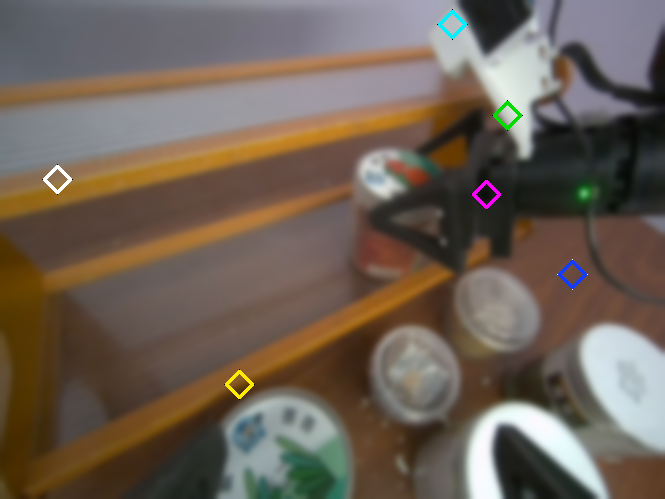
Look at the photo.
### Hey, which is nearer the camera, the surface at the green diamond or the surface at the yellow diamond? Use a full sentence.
When the surface at the green diamond and the surface at the yellow diamond are compared by distance to the camera, the closer is the surface at the green diamond.

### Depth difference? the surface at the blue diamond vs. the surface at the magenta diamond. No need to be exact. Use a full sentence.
Seen from the camera, the surface at the blue diamond lies further off than the surface at the magenta diamond by about 0.19 m.

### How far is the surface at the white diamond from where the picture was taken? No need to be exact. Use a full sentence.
The distance from the camera to the surface at the white diamond comes out to 0.14 m.

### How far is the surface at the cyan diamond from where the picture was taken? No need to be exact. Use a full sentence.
In this image, the depth of the surface at the cyan diamond is roughly 0.15 m.

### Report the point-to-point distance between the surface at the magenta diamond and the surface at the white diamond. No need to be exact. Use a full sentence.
In the real scene, the surface at the magenta diamond and the surface at the white diamond are separated by 0.23 m, point to point.

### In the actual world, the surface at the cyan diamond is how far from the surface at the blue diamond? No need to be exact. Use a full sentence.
In the real scene, the surface at the cyan diamond and the surface at the blue diamond are separated by 0.36 m, point to point.

